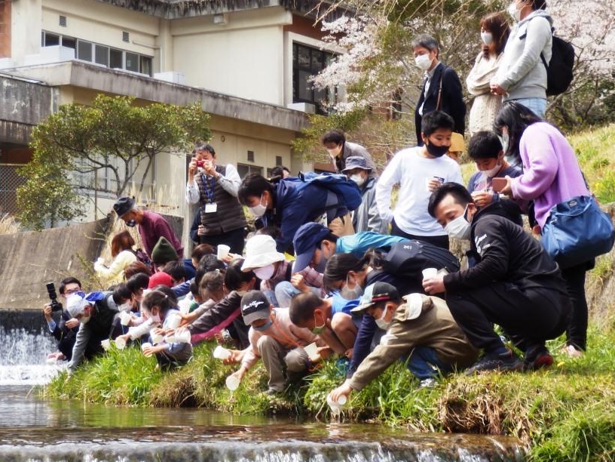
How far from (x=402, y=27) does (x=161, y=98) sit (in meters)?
7.92

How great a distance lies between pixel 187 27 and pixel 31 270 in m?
14.8

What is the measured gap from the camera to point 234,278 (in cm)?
888

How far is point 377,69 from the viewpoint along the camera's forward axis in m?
24.0

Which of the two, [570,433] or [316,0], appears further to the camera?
[316,0]

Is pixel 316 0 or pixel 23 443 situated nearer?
pixel 23 443

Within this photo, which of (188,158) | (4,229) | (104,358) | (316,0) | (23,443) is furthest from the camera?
(316,0)

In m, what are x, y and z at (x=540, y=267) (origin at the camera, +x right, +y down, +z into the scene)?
(1.41, 0.22, 7.32)

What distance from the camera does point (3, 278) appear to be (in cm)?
2065

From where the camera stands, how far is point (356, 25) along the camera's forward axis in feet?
93.6

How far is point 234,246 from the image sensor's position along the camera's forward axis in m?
11.6

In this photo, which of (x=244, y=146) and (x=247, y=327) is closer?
(x=247, y=327)

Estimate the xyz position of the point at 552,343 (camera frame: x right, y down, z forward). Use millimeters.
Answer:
(1771, 814, 8738)

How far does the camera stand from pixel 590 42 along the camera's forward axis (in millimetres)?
20736

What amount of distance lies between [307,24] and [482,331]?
26.9 meters

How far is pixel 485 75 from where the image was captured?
9.47 meters

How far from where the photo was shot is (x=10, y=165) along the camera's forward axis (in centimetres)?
2386

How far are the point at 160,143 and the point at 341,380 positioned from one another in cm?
1777

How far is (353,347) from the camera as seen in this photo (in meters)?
7.94

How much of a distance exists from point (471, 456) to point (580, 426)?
0.59m

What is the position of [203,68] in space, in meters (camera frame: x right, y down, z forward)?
(-2.88, -4.52, 33.54)

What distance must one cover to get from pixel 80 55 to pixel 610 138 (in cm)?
2103

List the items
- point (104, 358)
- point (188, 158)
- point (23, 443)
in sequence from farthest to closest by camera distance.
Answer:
point (188, 158), point (104, 358), point (23, 443)
